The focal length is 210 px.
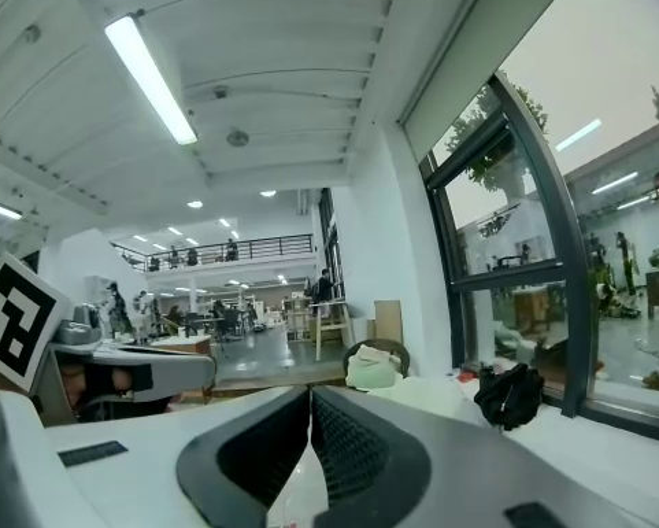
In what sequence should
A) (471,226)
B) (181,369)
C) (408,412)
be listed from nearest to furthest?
(408,412) → (181,369) → (471,226)

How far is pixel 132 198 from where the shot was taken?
7.097ft

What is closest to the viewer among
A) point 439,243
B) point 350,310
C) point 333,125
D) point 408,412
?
point 408,412

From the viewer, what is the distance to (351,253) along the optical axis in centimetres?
318.4

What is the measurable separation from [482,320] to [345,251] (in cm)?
242.9

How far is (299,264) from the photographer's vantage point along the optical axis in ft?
14.252

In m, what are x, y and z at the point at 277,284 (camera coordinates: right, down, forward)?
(-1.085, 0.426, 4.178)

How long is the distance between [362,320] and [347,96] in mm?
2505

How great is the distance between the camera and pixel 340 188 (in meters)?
3.452

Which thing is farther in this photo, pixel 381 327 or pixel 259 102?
pixel 381 327

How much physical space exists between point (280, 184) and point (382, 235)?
1511 mm

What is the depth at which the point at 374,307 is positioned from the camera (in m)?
2.358

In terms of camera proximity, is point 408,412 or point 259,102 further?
point 259,102

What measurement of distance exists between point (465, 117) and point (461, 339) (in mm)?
1601

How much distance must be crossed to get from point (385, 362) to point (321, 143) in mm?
2433

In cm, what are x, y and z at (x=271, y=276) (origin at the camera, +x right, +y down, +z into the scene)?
(-120.7, 25.4, 420.0)

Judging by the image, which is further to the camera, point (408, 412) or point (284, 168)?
point (284, 168)

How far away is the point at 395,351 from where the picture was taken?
1631 millimetres

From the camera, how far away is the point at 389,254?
1.910m

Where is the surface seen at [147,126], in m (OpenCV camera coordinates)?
(-1.674, -1.347, 1.338)

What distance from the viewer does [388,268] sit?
1.966 metres

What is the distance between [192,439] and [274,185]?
9.324 feet

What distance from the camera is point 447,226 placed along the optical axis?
1.502 m
